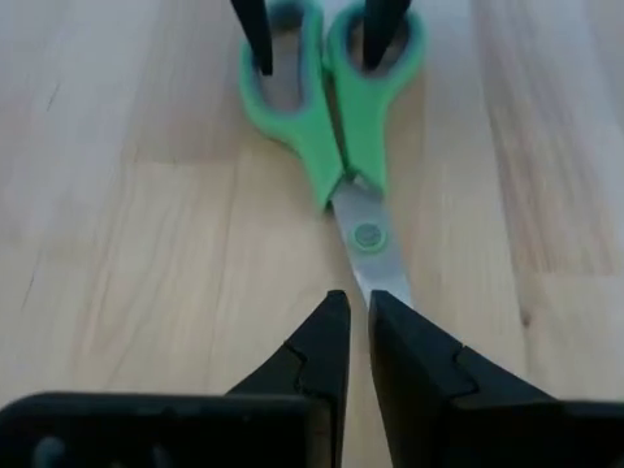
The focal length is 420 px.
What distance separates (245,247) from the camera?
0.14 m

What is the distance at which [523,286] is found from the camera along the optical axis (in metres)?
0.13

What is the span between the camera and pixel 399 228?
0.14 metres

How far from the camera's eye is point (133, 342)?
13.2cm

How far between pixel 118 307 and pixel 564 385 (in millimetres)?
139

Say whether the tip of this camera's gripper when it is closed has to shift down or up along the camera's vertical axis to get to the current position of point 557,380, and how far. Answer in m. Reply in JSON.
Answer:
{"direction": "down", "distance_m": 0.023}

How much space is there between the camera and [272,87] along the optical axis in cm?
16.5

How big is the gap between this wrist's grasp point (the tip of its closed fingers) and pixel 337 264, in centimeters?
3.2

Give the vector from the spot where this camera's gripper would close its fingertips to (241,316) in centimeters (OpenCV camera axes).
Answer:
(-3.2, 0.6, 2.5)

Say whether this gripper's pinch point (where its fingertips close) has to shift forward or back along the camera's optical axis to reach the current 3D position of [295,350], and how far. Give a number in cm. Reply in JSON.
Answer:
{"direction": "back", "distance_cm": 3.8}

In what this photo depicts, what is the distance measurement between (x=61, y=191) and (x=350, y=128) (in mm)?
110

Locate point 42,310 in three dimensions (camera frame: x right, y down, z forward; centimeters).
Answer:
(-9.0, 2.5, 13.8)

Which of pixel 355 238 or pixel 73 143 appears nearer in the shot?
pixel 355 238

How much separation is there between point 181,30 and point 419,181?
0.13 meters

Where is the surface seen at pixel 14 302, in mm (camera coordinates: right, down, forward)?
(-100, 23, 140)

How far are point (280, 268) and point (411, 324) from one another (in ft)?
0.21

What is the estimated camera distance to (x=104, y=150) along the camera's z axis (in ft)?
0.54

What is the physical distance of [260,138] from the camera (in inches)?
6.39

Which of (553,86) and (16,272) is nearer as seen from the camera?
(16,272)

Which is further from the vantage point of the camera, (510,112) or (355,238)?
(510,112)

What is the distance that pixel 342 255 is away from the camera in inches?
5.55

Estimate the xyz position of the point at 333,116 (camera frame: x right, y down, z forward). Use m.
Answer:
(0.008, -0.042, 0.151)

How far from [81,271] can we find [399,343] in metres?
0.12

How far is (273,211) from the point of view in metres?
0.15

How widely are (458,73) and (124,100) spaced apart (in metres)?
0.14
